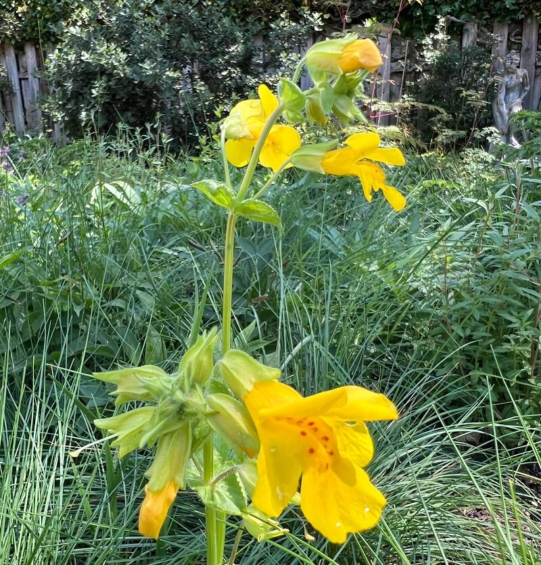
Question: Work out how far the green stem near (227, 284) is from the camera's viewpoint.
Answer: Around 0.212 m.

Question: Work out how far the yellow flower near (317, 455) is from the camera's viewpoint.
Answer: Around 0.199 m.

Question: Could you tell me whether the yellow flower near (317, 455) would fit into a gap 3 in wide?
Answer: Yes.

